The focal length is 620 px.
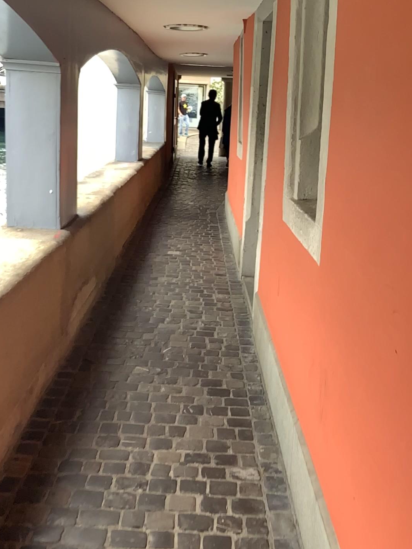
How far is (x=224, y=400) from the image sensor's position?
2943 mm

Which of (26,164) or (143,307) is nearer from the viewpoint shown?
(26,164)

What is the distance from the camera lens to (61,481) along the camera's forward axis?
7.44 ft

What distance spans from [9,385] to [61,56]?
1816 mm

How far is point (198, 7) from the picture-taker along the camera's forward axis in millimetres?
4289

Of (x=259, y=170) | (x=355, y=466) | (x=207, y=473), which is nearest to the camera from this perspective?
(x=355, y=466)

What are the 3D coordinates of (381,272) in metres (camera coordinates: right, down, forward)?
(0.37, 0.00, 1.31)

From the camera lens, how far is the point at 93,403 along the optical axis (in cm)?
285

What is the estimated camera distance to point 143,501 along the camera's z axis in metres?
2.18

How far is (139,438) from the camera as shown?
258 cm

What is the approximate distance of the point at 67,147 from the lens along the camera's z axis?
140 inches

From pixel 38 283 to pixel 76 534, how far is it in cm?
117

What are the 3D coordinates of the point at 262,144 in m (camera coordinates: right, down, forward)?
(0.39, -0.91, 4.34)

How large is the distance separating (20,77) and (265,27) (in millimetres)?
1889

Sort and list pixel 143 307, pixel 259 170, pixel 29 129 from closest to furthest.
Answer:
pixel 29 129 < pixel 143 307 < pixel 259 170

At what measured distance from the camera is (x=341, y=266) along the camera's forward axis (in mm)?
1666

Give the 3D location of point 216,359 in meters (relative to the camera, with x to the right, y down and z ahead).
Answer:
(0.05, 0.46, 3.40)

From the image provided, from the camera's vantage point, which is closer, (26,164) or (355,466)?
(355,466)

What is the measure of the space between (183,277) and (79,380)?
76.2 inches

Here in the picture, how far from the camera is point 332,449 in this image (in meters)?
1.71

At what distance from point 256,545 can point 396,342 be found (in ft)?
3.56

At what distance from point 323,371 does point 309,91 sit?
1.18m

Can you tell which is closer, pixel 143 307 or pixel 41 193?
pixel 41 193
